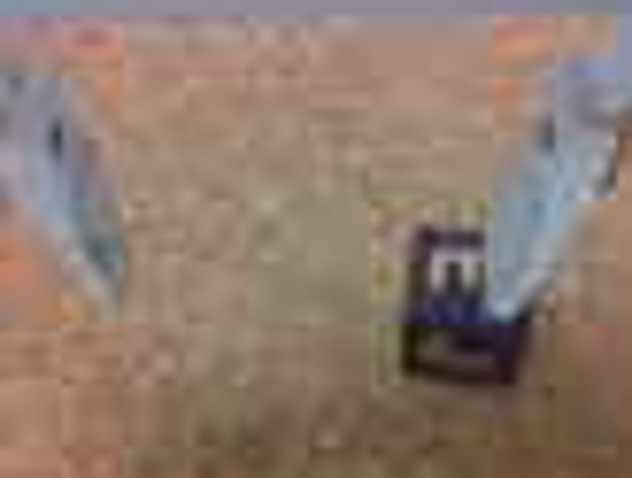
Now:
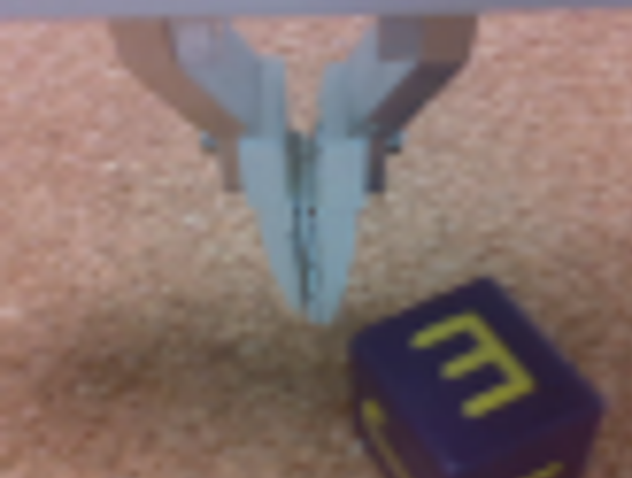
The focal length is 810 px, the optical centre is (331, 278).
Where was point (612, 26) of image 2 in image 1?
out of view
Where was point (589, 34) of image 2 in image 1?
out of view
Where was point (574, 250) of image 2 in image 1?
out of view
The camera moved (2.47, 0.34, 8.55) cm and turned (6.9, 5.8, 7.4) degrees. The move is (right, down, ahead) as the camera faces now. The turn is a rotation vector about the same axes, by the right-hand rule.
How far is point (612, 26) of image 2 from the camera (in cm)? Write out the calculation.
Same point in image 1: out of view, so can't triangulate
Estimated depth ≈ 28.4 cm
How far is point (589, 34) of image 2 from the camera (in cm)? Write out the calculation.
Same point in image 1: out of view, so can't triangulate
Estimated depth ≈ 28.1 cm
